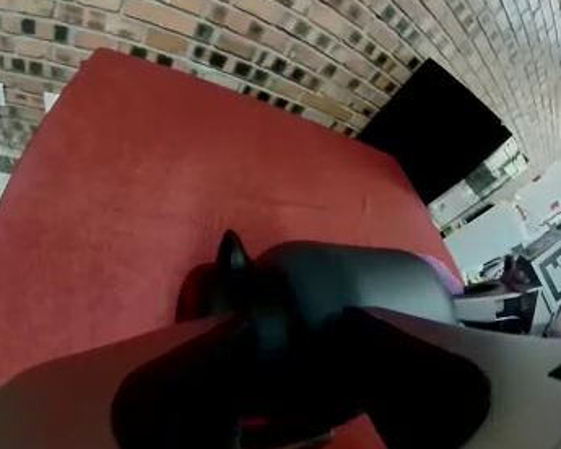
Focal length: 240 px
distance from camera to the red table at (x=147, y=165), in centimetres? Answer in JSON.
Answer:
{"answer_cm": 26.0}
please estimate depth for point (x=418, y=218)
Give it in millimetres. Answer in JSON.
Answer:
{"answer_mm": 567}
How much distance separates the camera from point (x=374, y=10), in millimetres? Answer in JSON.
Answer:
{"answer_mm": 492}
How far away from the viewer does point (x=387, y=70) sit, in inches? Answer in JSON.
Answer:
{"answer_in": 26.8}
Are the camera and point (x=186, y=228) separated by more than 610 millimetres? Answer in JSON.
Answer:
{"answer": false}
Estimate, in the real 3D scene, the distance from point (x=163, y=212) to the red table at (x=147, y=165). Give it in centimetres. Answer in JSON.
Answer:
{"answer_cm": 6.4}
